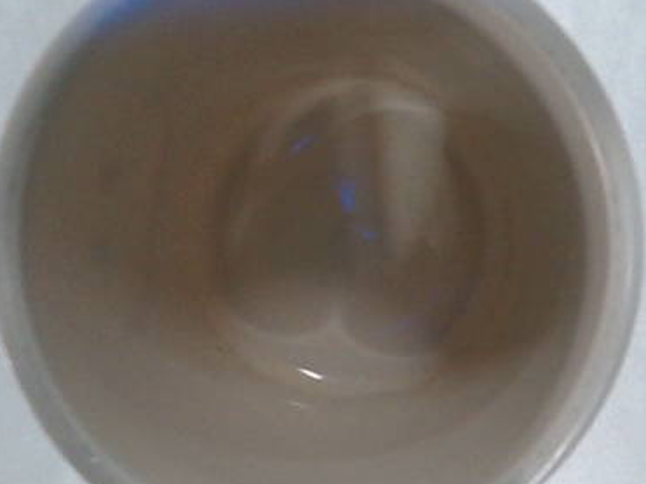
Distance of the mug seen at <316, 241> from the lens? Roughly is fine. Approximately 0.17 m.
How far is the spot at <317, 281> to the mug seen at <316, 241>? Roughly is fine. Estimated: 0.01 m.
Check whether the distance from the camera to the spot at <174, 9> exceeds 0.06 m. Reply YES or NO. YES
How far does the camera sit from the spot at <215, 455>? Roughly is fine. It's about 0.12 m away.
